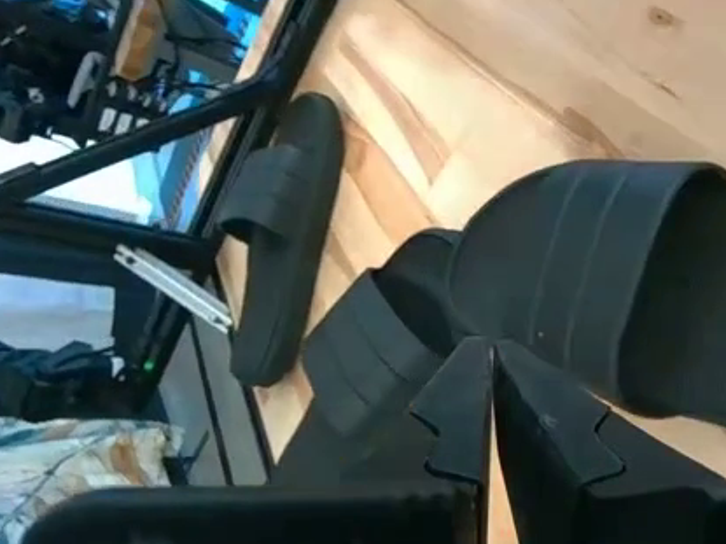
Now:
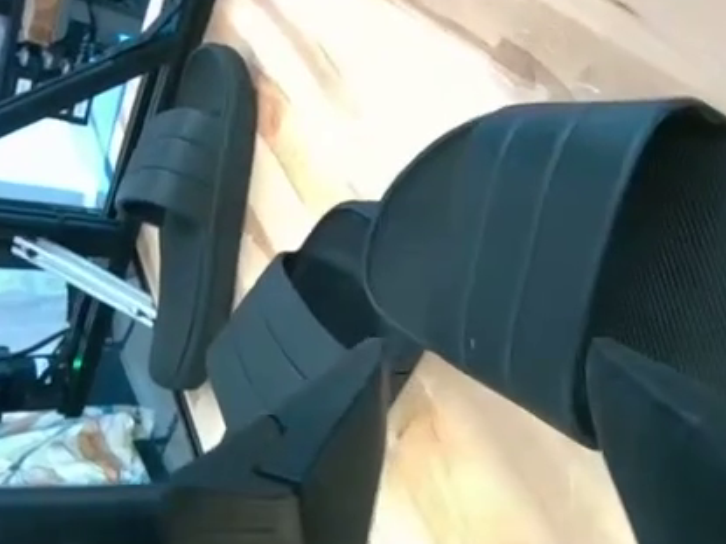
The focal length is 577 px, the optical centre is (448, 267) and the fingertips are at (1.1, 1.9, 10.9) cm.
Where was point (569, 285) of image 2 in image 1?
[616, 296]
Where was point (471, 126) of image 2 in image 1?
[542, 176]
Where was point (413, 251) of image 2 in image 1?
[491, 268]
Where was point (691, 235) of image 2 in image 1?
[705, 264]
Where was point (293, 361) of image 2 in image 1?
[383, 358]
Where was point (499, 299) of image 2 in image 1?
[563, 308]
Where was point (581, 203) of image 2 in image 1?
[628, 235]
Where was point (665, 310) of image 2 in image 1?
[682, 319]
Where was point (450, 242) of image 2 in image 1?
[525, 261]
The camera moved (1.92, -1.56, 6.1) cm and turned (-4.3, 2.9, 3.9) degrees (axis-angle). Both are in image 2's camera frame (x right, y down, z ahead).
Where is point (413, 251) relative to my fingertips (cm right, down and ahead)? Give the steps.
Same point in image 1: (491, 268)
Lens distortion: small
Corrected for the turn = (491, 268) rotated by (4.3, -2.9, -3.9) degrees = (460, 223)
Shift in x = 460 - 413 = 47 px
Pixels from centre = 460 - 448 = 12 px
Depth = (focal length × move right - pixels from centre × move ahead) / shift = (577 × 1.92 - 12 × 6.1) / 47 = (1107.84 - 73.2) / 47 = 1034.64 / 47 = 22.0 cm
Right of the camera = (x - centre x) × depth / focal length = (413 - 448) × 22.0 / 577 = -1.3 cm
Down from the camera = (y - centre y) × depth / focal length = (251 - 267) × 22.0 / 577 = -0.6 cm
From the fingertips = (right, down, depth) - fingertips = (-1.3, -0.6, 22.0) - (1.1, 1.9, 10.9) = (-2.4, -2.5, 11.1) cm
Between the fingers? no
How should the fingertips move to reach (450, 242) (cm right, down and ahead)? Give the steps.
Same point in image 1: (525, 261)
Lens distortion: small
Corrected for the turn = (525, 261) rotated by (4.3, -2.9, -3.9) degrees = (494, 214)
Shift in x = 494 - 450 = 44 px
Pixels from centre = 494 - 448 = 46 px
Depth = (focal length × move right - pixels from centre × move ahead) / shift = (577 × 1.92 - 46 × 6.1) / 44 = (1107.84 - 280.6) / 44 = 827.24 / 44 = 18.8 cm
Right of the camera = (x - centre x) × depth / focal length = (450 - 448) × 18.8 / 577 = 0.1 cm
Down from the camera = (y - centre y) × depth / focal length = (242 - 267) × 18.8 / 577 = -0.8 cm
From the fingertips = (right, down, depth) - fingertips = (0.1, -0.8, 18.8) - (1.1, 1.9, 10.9) = (-1.0, -2.7, 7.9) cm
Between the fingers? no
